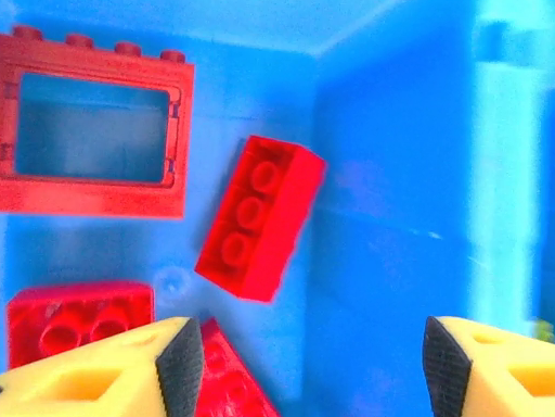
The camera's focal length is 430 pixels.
[request] Suppose a light puff of air blows the open red rectangular frame brick at <88, 139> slightly toward the camera's left. Do the open red rectangular frame brick at <88, 139> and the solid red studded brick at <259, 217> end up further apart or closer together?
[reply] further apart
[request] If the arm carries something sideways from the solid red studded brick at <259, 217> to the open red rectangular frame brick at <88, 139>, which direction does it move across the picture, left or right?
[reply] left
